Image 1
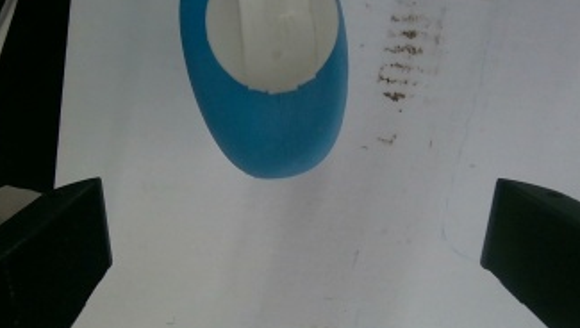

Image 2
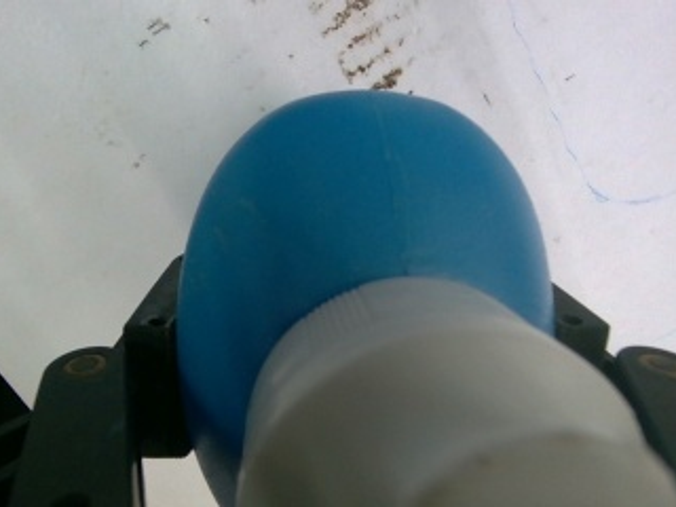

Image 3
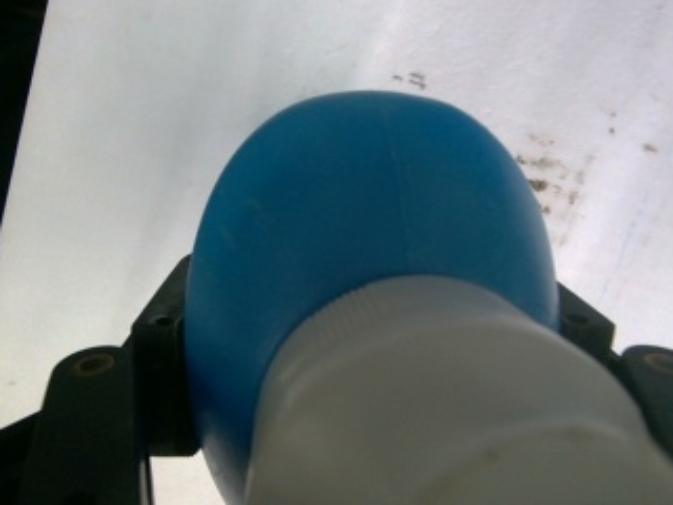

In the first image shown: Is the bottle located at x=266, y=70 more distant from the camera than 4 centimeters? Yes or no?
yes
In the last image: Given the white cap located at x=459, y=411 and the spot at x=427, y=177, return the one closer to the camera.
The white cap located at x=459, y=411 is closer.
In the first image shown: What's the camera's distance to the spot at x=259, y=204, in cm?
About 29 centimeters.
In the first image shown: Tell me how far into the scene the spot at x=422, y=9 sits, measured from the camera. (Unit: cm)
Approximately 29 centimeters.
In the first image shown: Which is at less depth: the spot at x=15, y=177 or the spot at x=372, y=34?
It's the spot at x=372, y=34.
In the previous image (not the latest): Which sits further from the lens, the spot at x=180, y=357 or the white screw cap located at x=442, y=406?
The spot at x=180, y=357, I'd say.
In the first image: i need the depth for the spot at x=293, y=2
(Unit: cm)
About 9 centimeters from the camera.
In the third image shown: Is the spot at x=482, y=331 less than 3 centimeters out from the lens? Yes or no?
no
